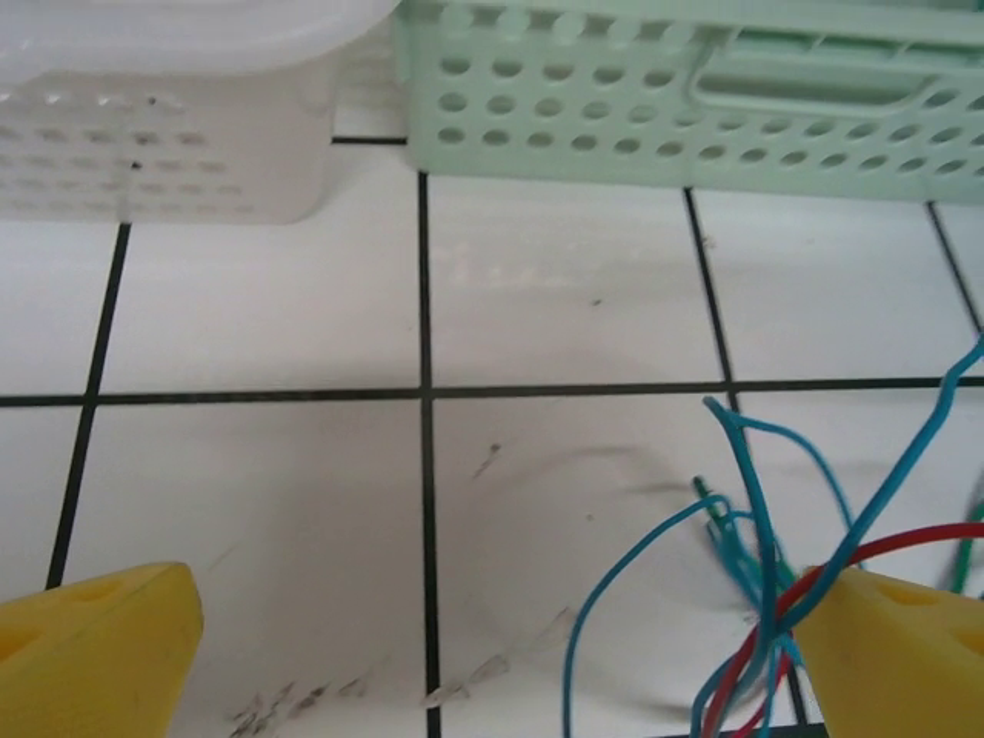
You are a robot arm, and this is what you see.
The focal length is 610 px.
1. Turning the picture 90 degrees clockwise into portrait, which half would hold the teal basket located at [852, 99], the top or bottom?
bottom
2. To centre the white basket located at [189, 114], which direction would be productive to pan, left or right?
left
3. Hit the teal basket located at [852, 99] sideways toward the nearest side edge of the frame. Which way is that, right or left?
right
